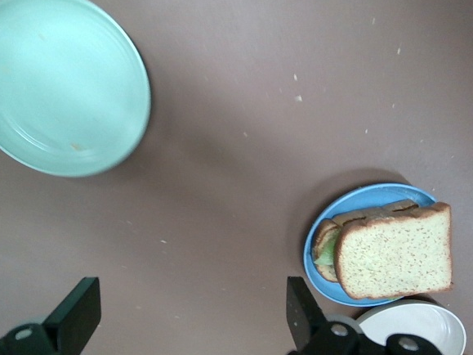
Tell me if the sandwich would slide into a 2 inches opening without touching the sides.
nope

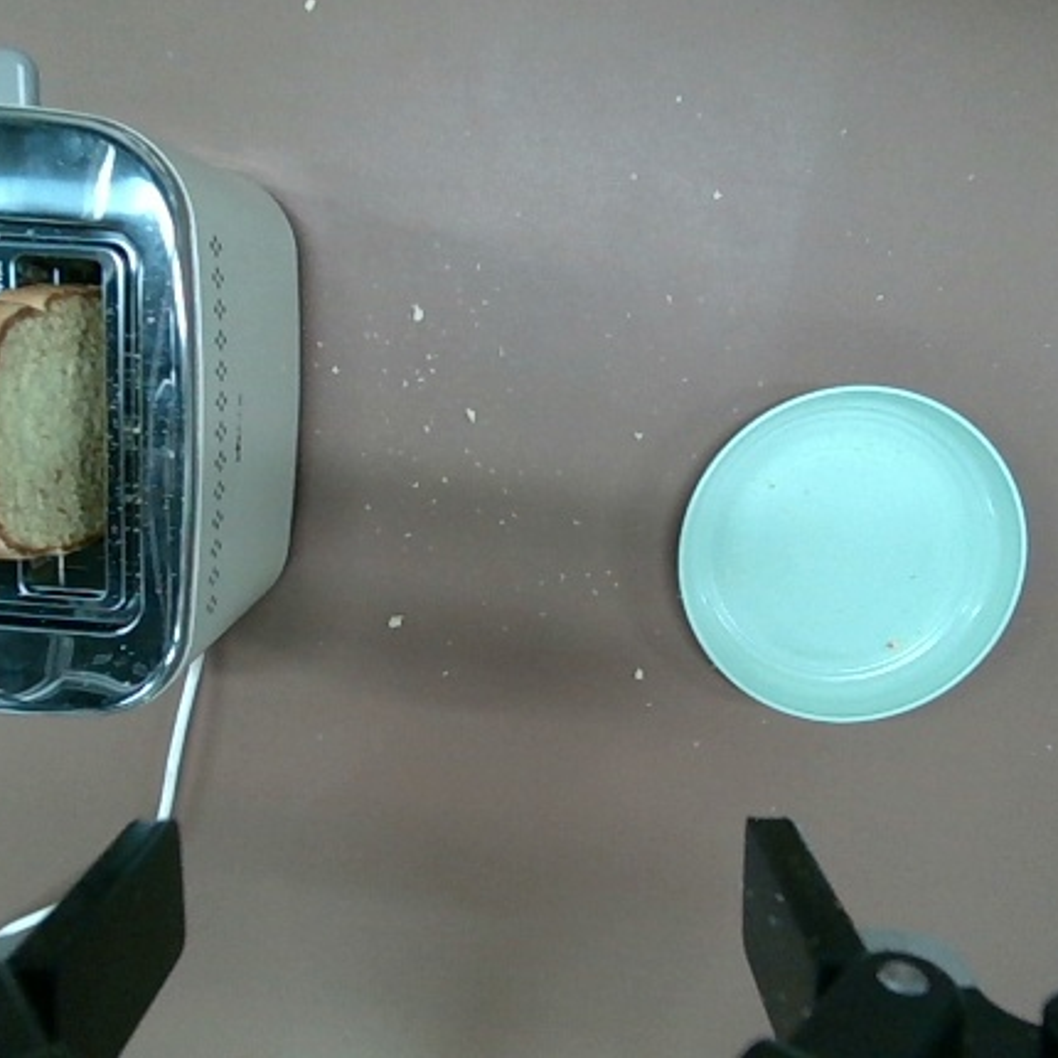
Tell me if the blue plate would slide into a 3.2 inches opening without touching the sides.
nope

